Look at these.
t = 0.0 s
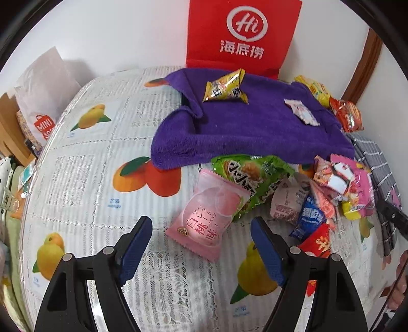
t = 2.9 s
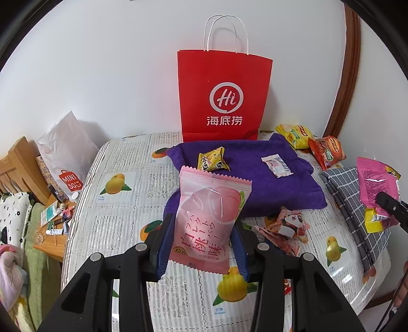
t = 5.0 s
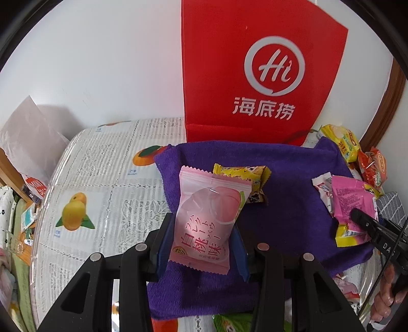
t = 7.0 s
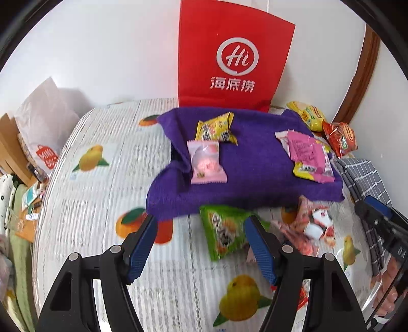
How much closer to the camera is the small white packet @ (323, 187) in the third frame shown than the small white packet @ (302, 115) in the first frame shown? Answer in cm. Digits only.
4.6
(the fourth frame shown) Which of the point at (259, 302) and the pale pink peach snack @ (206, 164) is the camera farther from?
pale pink peach snack @ (206, 164)
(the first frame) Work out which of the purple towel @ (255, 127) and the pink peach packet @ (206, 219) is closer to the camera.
pink peach packet
